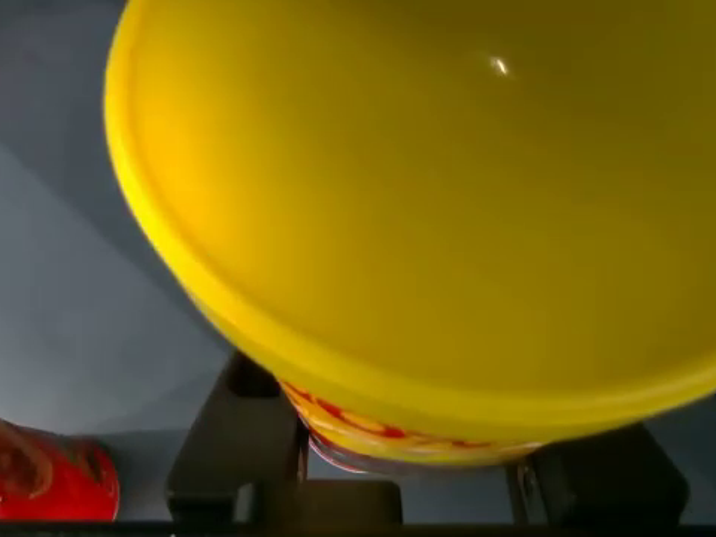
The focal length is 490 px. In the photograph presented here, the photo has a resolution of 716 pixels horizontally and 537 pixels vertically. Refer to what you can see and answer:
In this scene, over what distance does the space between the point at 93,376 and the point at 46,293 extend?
0.245 ft

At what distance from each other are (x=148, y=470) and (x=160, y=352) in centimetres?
6.4

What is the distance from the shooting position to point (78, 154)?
35.9 cm

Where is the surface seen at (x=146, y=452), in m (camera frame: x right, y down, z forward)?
(-0.112, 0.098, 0.258)

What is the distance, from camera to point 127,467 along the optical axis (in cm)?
25.6

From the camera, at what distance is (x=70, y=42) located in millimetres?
409

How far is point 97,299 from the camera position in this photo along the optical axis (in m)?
0.306

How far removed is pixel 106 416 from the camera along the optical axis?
266 mm

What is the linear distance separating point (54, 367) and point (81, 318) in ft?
0.106

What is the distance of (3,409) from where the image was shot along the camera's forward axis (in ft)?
0.890

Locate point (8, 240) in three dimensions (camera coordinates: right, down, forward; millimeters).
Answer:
(-240, -19, 331)

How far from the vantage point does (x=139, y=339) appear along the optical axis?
0.948 ft

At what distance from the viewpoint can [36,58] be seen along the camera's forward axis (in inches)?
15.92

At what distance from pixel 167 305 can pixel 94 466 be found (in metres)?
0.102

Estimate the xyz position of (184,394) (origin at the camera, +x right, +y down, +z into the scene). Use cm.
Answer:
(-9.7, 7.1, 27.1)

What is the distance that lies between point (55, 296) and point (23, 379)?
5.5 centimetres

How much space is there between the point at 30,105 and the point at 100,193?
0.382 feet

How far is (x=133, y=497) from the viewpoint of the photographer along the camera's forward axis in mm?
251
